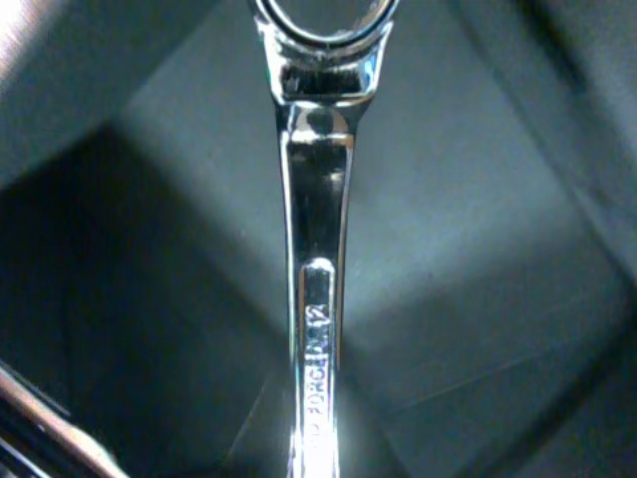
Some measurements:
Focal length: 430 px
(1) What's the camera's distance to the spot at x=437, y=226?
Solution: 7 inches or so.
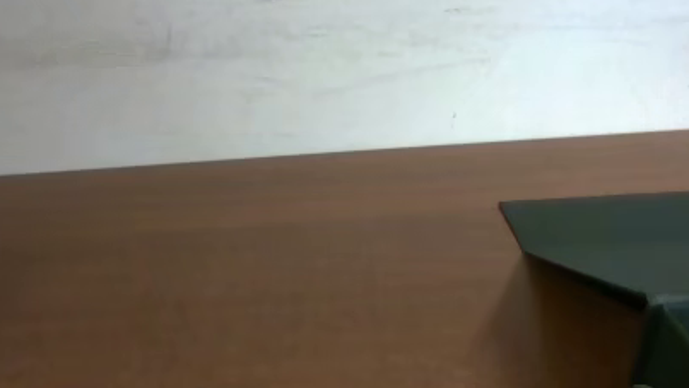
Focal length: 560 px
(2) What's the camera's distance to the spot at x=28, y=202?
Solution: 21 inches or so.
